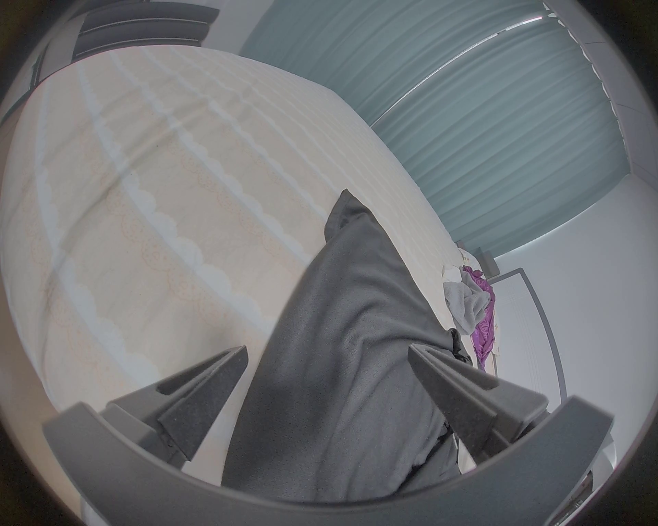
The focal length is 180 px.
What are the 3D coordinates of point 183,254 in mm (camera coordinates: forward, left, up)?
(104, 102, 6)

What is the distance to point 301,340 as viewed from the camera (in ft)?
0.410

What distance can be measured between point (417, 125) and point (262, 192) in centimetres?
152.9

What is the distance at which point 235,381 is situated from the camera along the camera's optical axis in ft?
0.258

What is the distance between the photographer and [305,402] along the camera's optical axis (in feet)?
0.340

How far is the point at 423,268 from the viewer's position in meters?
0.404

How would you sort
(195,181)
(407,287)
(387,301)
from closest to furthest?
(195,181) < (387,301) < (407,287)

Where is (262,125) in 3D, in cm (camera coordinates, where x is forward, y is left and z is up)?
(22.0, 10.2, 21.1)

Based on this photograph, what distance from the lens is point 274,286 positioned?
0.469 ft

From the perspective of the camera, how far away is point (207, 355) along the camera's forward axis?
0.091 meters

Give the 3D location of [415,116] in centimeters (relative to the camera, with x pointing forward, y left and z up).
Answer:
(102.8, -66.5, 111.4)

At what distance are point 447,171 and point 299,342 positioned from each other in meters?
1.654

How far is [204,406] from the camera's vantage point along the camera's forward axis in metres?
0.050

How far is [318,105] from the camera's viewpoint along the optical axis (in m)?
0.466

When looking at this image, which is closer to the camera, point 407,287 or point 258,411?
point 258,411

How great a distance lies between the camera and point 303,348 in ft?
0.408

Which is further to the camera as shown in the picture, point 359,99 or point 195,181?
point 359,99

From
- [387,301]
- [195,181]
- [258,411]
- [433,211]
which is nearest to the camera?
[258,411]

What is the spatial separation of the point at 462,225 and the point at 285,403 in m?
1.856

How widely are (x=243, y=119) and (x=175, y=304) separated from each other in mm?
259

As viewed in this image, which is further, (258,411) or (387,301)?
(387,301)

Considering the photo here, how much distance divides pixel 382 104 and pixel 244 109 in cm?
141.0

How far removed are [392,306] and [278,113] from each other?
392 millimetres
